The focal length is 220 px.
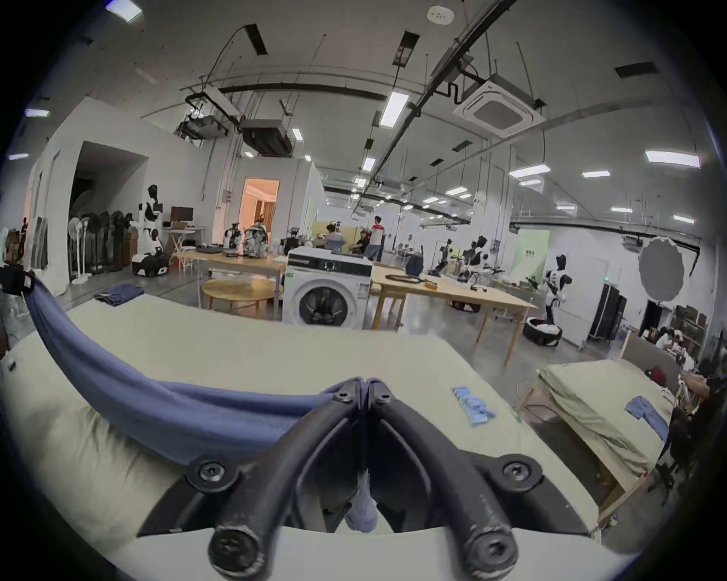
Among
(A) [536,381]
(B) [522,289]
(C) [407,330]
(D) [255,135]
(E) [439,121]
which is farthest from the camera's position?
(E) [439,121]

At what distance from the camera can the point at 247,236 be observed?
153.1cm

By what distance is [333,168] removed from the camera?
8.132 meters

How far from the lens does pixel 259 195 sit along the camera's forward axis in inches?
227.56

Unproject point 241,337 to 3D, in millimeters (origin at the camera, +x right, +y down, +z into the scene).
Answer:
(-484, 187, 756)

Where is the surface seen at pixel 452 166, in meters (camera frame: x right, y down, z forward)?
(3.152, -4.381, 6.407)

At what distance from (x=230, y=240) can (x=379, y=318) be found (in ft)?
9.743

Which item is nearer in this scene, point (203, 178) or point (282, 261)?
point (282, 261)

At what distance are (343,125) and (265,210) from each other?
14.000 ft

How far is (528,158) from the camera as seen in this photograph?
16.162 ft

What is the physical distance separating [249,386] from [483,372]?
2129 mm

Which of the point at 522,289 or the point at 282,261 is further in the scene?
the point at 522,289

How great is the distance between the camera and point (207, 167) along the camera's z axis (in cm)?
430.8

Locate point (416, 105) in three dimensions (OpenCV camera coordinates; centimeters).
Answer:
(97.5, -340.8, 291.6)

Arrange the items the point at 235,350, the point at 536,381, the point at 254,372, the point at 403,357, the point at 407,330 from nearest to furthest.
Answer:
the point at 254,372 → the point at 235,350 → the point at 403,357 → the point at 536,381 → the point at 407,330

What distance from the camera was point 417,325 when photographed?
294.2 centimetres

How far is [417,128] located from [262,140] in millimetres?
4861

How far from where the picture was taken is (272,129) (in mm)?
3854

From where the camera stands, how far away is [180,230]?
324.8 centimetres

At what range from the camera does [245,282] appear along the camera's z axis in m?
1.862

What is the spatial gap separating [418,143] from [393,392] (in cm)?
882.7

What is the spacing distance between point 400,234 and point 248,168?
5863 millimetres

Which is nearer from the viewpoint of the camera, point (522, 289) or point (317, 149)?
point (522, 289)
